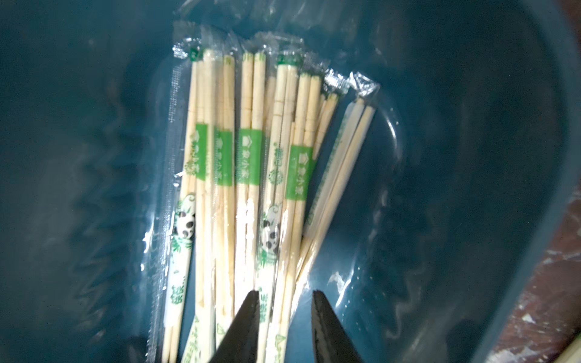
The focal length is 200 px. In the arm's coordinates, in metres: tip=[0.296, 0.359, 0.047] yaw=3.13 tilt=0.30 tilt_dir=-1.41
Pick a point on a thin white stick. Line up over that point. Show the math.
Thin white stick: at (315, 242)
Spot straight below the gripper: (288, 269)
Gap right in the image ≈ 0.016 m
Gap up in the image ≈ 0.013 m
Image right, in the arm's axes = (cos(yaw), sin(yaw)) = (cos(3.13), sin(3.13)) = (-1.000, 0.012)
Image up, in the arm's axes = (-sin(yaw), cos(yaw)) = (-0.012, -1.000)
Move = gap right · image right + gap up · image up = 0.016 · (-1.000, 0.012) + 0.013 · (-0.012, -1.000) = (-0.016, -0.013) m
Goal = tip + move = (0.296, 0.359) + (-0.016, -0.013) = (0.280, 0.346) m
Distance to move = √((-0.016)² + (-0.013)²) = 0.021 m
Lined up already (within 0.02 m)? 0.021 ≥ 0.02, so no
